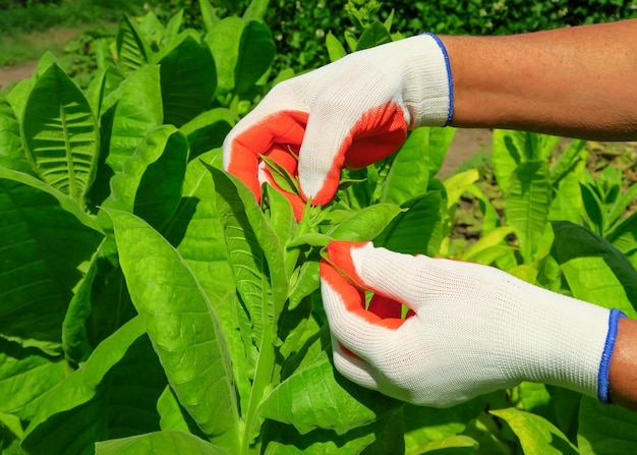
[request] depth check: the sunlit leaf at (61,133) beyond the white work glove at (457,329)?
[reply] yes
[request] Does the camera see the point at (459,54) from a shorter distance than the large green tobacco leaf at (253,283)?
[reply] no
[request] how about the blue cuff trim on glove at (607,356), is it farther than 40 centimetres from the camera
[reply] yes
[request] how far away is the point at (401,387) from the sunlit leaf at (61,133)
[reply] roughly 38.8 centimetres
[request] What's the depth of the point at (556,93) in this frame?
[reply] roughly 107.7 centimetres
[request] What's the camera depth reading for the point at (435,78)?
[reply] roughly 105.5 centimetres
